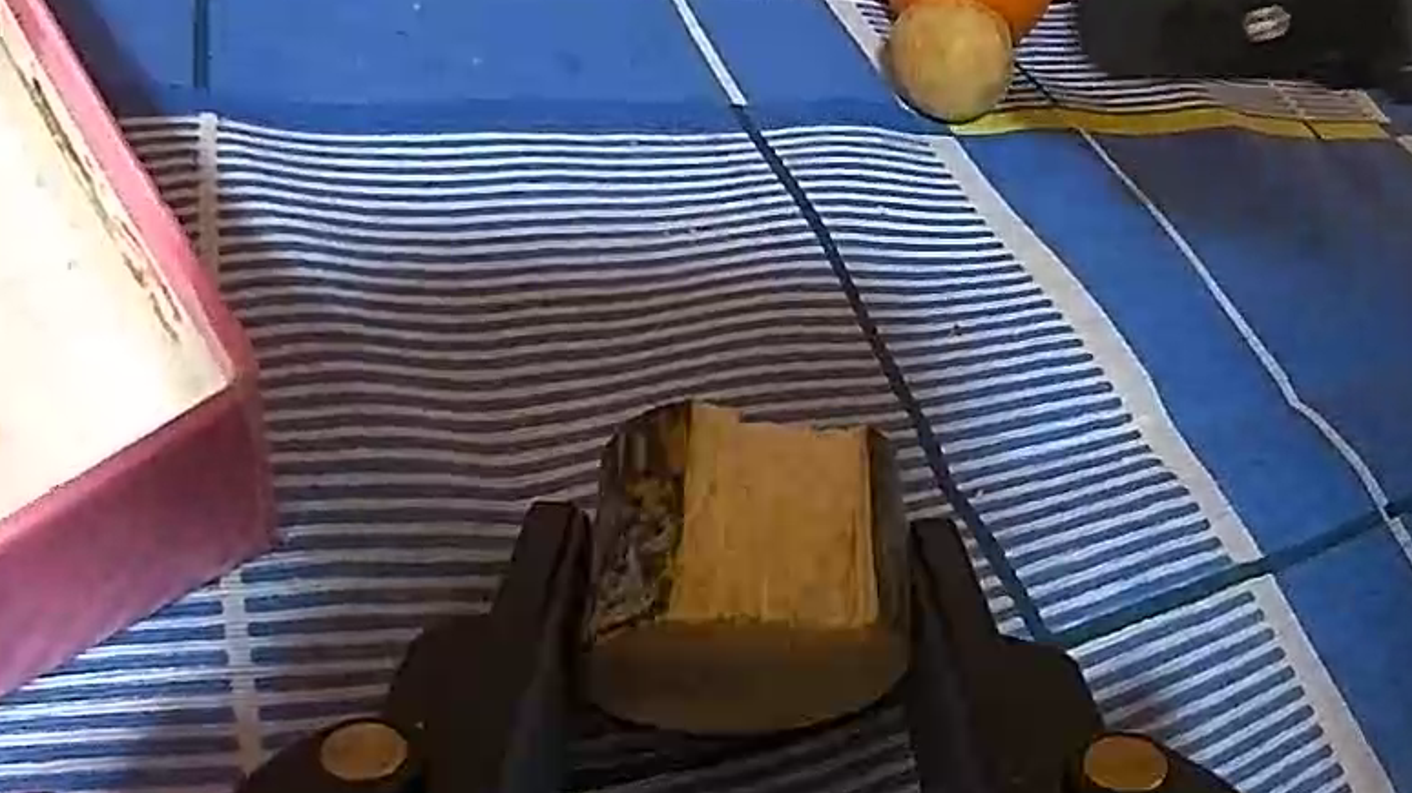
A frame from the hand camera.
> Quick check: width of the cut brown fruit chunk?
2.9 centimeters
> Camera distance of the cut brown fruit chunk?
9.9 centimeters
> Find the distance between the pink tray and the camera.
11.0 centimeters
